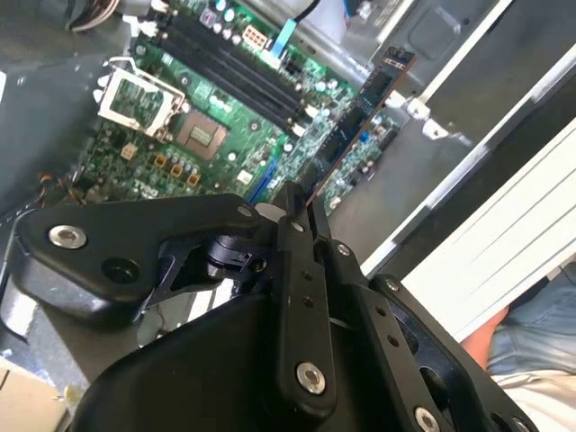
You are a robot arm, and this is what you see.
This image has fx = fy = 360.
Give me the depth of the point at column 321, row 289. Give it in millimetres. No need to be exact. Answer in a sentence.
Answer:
The point at column 321, row 289 lies at roughly 90 millimeters from the camera.
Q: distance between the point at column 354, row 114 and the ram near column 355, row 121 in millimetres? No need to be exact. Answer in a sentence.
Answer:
The segment joining the point at column 354, row 114 and the ram near column 355, row 121 has a length of 4 millimeters.
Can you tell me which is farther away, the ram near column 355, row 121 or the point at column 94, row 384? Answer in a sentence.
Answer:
Measured from the camera, the farther of the ram near column 355, row 121 and the point at column 94, row 384 is the ram near column 355, row 121.
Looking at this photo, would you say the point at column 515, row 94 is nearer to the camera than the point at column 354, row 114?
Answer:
no
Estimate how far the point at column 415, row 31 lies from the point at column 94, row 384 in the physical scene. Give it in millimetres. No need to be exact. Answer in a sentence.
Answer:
Between the point at column 94, row 384 and the point at column 415, row 31, the distance is 356 millimeters.
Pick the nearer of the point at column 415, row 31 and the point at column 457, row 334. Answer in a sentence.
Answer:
Of the point at column 415, row 31 and the point at column 457, row 334, the one in front from the camera's view is the point at column 415, row 31.
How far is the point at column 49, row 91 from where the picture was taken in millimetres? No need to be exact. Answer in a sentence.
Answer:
Relative to the camera, the point at column 49, row 91 sits at a depth of 240 millimeters.
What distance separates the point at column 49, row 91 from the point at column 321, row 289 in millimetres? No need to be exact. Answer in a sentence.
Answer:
The Euclidean distance from the point at column 49, row 91 to the point at column 321, row 289 measures 249 millimeters.
